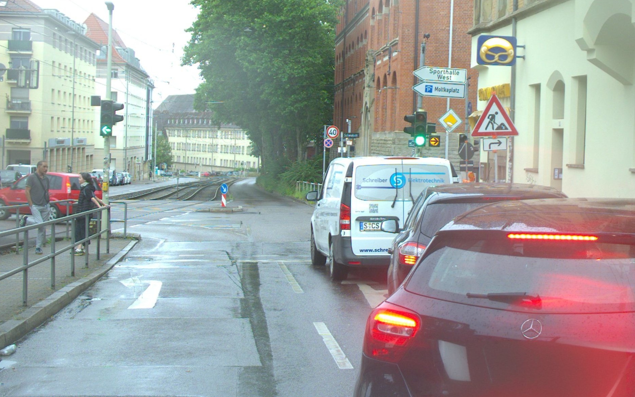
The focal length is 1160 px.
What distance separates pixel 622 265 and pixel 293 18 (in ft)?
237

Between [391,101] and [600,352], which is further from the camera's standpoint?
[391,101]

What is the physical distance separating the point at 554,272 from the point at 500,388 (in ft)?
1.57

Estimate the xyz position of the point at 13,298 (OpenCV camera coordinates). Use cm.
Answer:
(-369, 121, 1411)

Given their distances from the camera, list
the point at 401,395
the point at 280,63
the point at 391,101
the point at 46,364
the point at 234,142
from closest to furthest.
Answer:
the point at 401,395
the point at 46,364
the point at 234,142
the point at 391,101
the point at 280,63

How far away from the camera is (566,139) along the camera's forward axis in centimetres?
2476

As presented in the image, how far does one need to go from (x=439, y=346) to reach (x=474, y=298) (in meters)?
0.25

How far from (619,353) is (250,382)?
464cm

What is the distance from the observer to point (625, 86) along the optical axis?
794 inches

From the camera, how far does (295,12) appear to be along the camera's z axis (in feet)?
248

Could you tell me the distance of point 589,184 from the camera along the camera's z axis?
22.3 m

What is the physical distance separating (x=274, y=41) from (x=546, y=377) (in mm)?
72683

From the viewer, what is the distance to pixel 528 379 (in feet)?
14.3

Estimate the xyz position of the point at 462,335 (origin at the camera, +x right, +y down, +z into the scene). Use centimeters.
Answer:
(57, 54, 458)

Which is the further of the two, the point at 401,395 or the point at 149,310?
the point at 149,310

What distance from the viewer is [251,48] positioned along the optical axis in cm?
7705

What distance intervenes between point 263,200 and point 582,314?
136 ft

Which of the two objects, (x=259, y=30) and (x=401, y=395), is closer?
(x=401, y=395)

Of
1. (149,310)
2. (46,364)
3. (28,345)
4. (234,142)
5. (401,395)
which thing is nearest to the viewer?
(401,395)

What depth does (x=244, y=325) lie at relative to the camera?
12.0m

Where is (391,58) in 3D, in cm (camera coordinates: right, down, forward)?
(394, -739, 6159)

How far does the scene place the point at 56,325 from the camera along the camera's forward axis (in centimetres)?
1197

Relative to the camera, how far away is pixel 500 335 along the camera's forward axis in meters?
4.48
